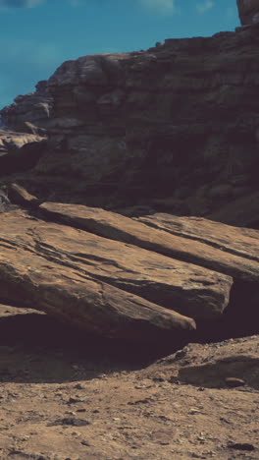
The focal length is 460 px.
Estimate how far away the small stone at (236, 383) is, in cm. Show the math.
Edge pixels: (225, 382), (245, 382)
True span ≈ 36.2 cm
Span in the image = 245 - 225 = 20 px
Depth = focal length * true span / span in the image = 460 * 36.2 / 20 = 832.6 cm
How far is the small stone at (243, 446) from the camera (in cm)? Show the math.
Edge pixels: (227, 446), (255, 448)
True span ≈ 33.8 cm
Span in the image = sqrt((255 - 227)^2 + (448 - 446)^2) = 28 px
Depth = focal length * true span / span in the image = 460 * 33.8 / 28 = 555.3 cm
